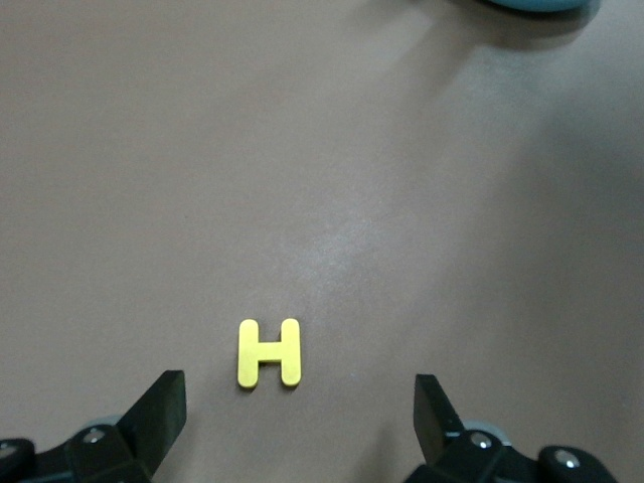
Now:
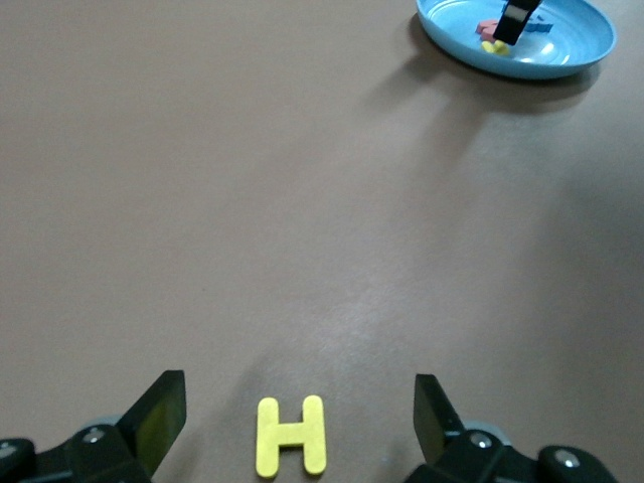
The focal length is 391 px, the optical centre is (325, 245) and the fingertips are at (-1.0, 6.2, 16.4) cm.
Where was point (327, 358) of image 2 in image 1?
[305, 285]
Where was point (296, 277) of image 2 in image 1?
[277, 208]
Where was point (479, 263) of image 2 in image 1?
[455, 201]
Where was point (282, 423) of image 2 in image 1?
[261, 342]
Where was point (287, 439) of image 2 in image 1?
[266, 355]
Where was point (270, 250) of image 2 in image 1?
[251, 179]
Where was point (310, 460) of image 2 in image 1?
[286, 374]
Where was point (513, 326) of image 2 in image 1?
[480, 262]
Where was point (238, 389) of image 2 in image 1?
[221, 312]
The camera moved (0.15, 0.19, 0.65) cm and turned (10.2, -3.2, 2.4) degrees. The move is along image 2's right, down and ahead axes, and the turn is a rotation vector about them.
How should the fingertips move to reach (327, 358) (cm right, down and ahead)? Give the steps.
Match in image 1: (305, 285)
Lens distortion: small
With the camera's turn undone = (305, 285) rotated by (-10.2, 3.2, -2.4) degrees = (330, 358)
Shift in x = 330 - 327 = 3 px, too small to triangulate
Estimated depth ~ 19.7 cm
Right of the camera = (x - centre x) * depth / focal length = (327 - 325) * 19.7 / 391 = 0.1 cm
Down from the camera = (y - centre y) * depth / focal length = (358 - 245) * 19.7 / 391 = 5.7 cm
From the fingertips = (right, down, depth) - fingertips = (0.1, 5.7, 19.7) - (-1.0, 6.2, 16.4) = (1.1, -0.5, 3.3) cm
Between the fingers? no
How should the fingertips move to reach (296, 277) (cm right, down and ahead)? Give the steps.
Match in image 1: (277, 208)
Lens distortion: small
With the camera's turn undone = (277, 208) rotated by (-10.2, 3.2, -2.4) degrees = (299, 279)
Shift in x = 299 - 296 = 3 px, too small to triangulate
Estimated depth ~ 22.4 cm
Right of the camera = (x - centre x) * depth / focal length = (296 - 325) * 22.4 / 391 = -1.7 cm
Down from the camera = (y - centre y) * depth / focal length = (277 - 245) * 22.4 / 391 = 1.8 cm
From the fingertips = (right, down, depth) - fingertips = (-1.7, 1.8, 22.4) - (-1.0, 6.2, 16.4) = (-0.7, -4.4, 6.0) cm
Between the fingers? no
